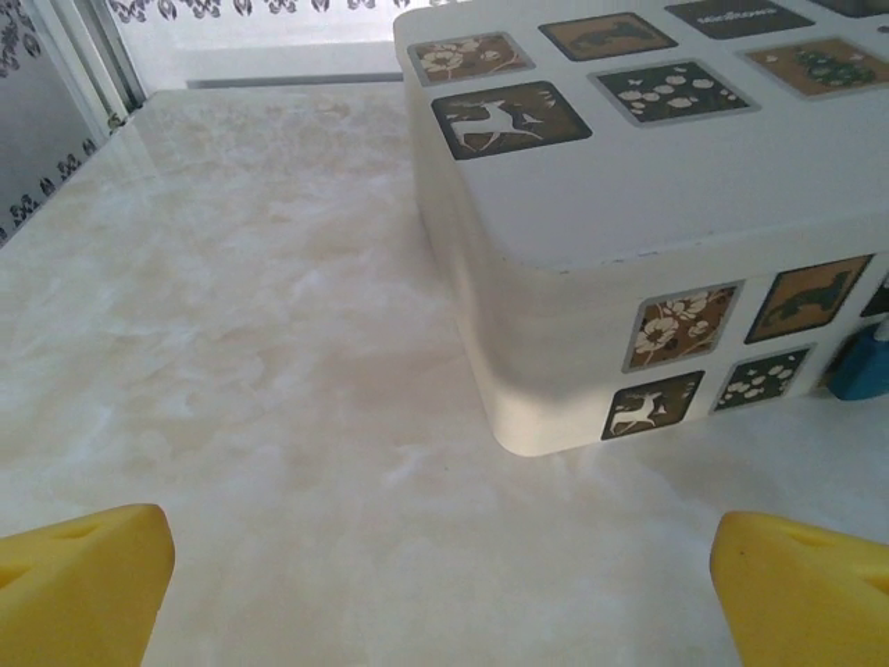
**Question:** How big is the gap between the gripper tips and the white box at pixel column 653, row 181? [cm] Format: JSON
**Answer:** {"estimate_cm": 9.8}

